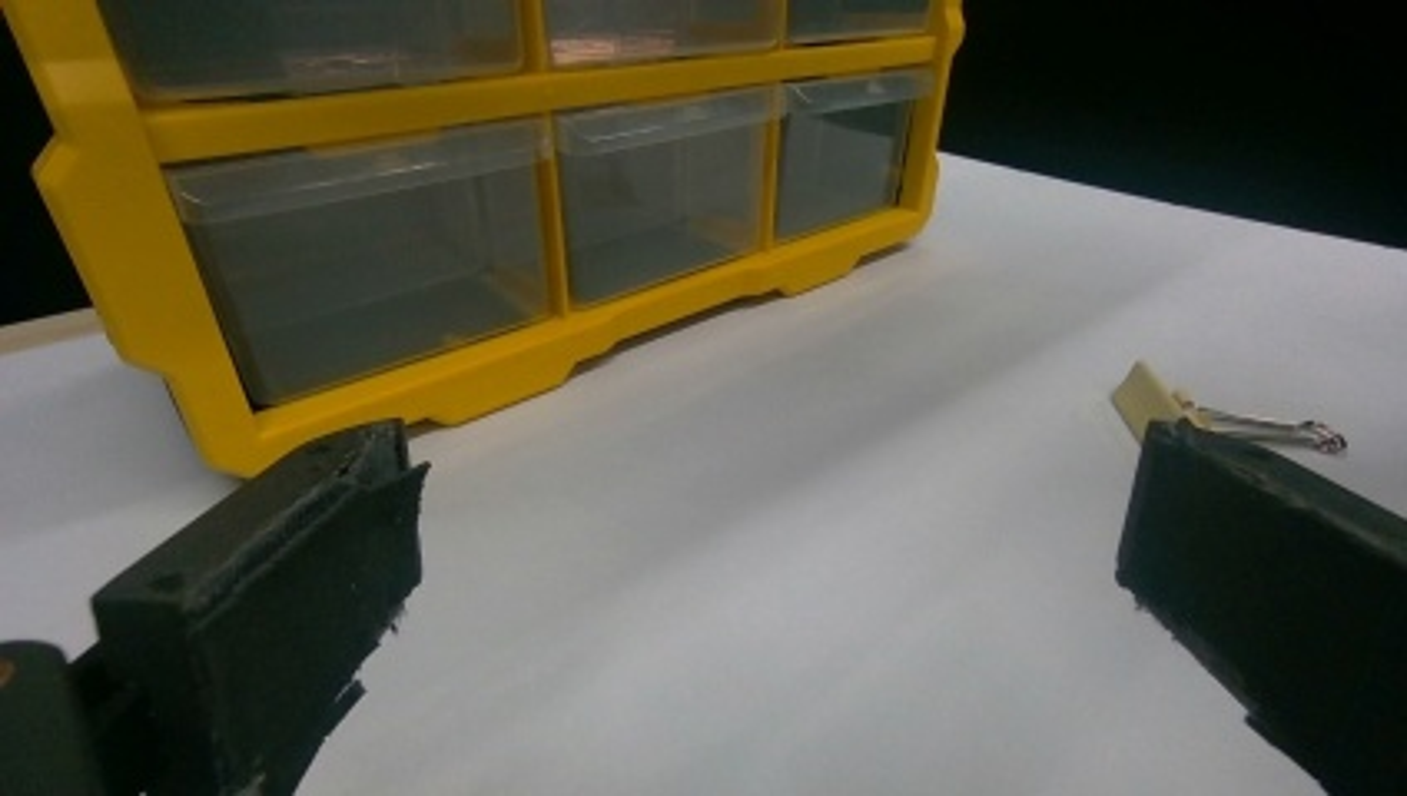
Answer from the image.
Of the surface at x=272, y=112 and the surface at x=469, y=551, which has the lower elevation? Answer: the surface at x=469, y=551
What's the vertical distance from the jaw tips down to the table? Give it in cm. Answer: ~9.7 cm
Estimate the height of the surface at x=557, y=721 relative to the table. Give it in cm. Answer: ~0.0 cm
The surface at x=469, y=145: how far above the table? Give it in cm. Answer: ~10.3 cm
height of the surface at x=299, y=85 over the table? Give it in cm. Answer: ~12.5 cm
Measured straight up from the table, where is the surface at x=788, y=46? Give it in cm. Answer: ~12.1 cm
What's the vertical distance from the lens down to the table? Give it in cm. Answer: ~16.5 cm
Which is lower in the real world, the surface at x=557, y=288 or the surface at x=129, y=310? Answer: the surface at x=557, y=288
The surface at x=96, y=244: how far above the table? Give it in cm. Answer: ~9.4 cm
